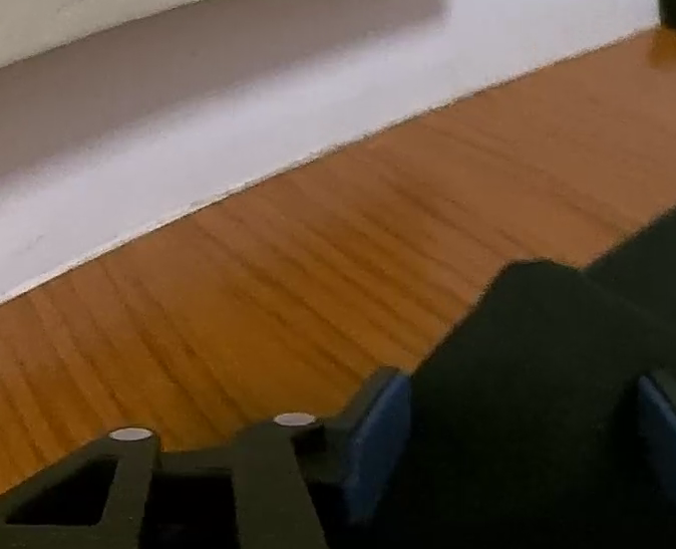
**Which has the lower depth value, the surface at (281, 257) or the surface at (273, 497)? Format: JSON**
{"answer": "surface at (273, 497)"}

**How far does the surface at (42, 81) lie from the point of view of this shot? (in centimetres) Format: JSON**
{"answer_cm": 21.2}

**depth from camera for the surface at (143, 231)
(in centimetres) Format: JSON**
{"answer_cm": 25.8}

